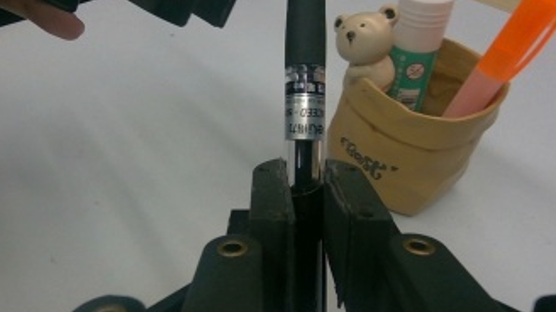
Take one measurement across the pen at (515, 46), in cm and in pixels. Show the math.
Physical size ≈ 1.5 cm
Edge pixels: (499, 35), (531, 57)
Apparent size = √((531 - 499)² + (57 - 35)²) = 39 px
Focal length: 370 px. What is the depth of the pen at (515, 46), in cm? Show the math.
Depth = focal length · physical size / apparent size = 370 · 1.5 / 39 = 14.2 cm
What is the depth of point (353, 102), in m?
0.188
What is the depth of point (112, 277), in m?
0.198
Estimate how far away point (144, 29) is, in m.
0.377
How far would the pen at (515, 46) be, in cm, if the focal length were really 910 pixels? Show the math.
Depth = focal length · physical size / apparent size = 910 · 1.5 / 39 = 35.0 cm
